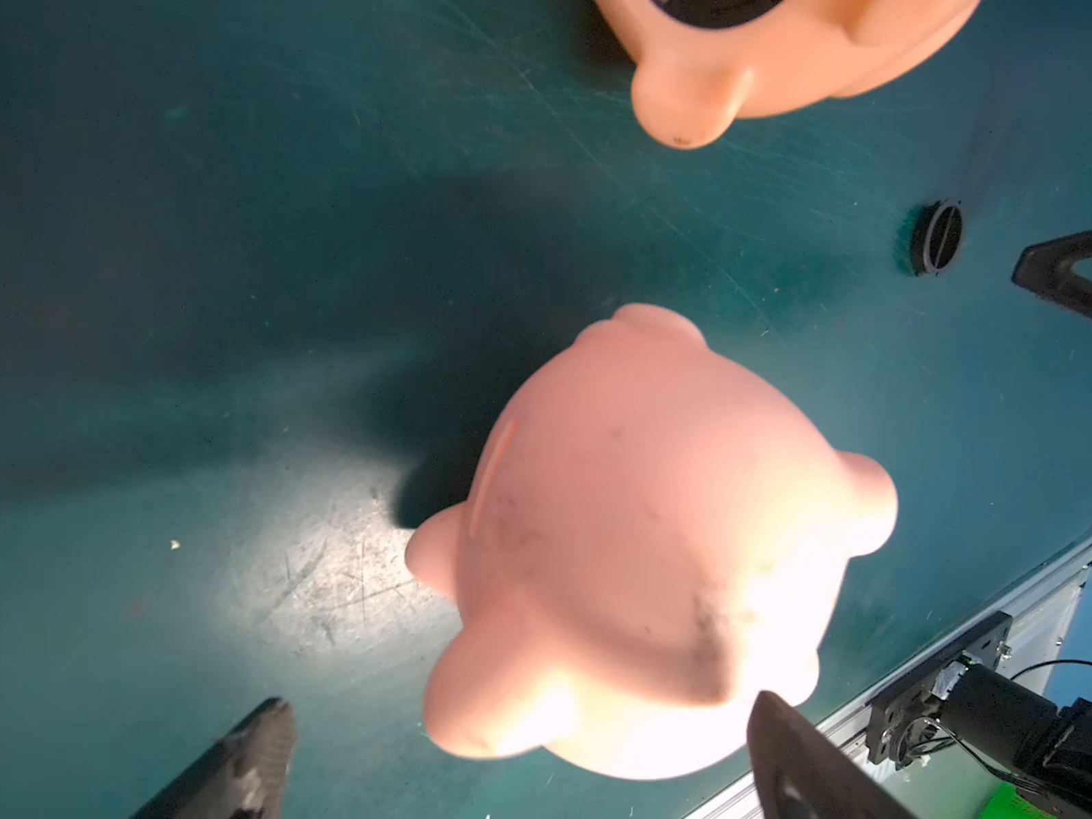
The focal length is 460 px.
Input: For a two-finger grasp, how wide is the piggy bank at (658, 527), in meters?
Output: 0.092 meters
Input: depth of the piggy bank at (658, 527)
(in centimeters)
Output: 9.2 centimeters
